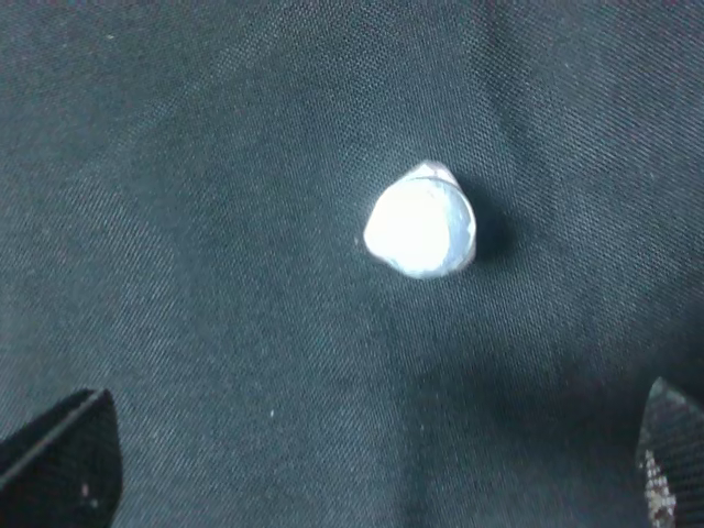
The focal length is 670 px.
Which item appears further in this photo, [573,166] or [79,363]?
[79,363]

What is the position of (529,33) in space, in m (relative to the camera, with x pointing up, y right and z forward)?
(0.094, 0.074, 0.281)

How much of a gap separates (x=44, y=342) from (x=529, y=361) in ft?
0.718

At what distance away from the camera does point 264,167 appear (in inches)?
11.58

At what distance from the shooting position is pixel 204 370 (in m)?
0.304

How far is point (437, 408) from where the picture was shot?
0.978ft

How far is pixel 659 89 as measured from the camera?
27.9cm

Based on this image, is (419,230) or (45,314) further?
(45,314)

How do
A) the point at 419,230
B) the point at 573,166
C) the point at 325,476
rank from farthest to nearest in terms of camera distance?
the point at 325,476, the point at 573,166, the point at 419,230

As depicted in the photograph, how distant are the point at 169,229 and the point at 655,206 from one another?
20.9cm

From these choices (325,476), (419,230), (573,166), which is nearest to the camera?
(419,230)

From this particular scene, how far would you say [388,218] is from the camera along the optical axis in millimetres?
211

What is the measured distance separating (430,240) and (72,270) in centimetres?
17.9

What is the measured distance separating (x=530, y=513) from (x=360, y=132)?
0.184 metres

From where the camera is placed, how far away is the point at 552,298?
0.950ft

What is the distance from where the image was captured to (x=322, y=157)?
0.956 feet

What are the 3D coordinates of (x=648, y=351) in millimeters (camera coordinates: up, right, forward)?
(-39, 127, 289)

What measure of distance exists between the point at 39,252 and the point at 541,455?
0.795 ft

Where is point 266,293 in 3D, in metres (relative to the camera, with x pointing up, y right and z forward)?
(-0.015, -0.038, 0.299)

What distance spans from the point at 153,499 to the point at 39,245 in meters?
0.128

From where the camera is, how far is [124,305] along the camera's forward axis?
30.5cm

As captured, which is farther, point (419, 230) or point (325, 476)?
point (325, 476)

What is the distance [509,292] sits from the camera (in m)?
0.291
